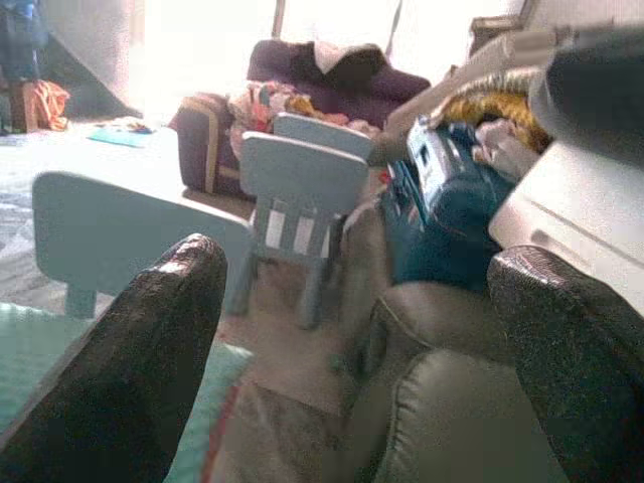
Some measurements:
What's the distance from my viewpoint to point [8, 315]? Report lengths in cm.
66.0
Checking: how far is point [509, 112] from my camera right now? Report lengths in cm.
101.5
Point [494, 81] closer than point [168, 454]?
no
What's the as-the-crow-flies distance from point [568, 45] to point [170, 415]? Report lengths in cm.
53.8
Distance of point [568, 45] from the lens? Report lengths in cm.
45.1
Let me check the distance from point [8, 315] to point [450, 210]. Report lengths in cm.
80.3
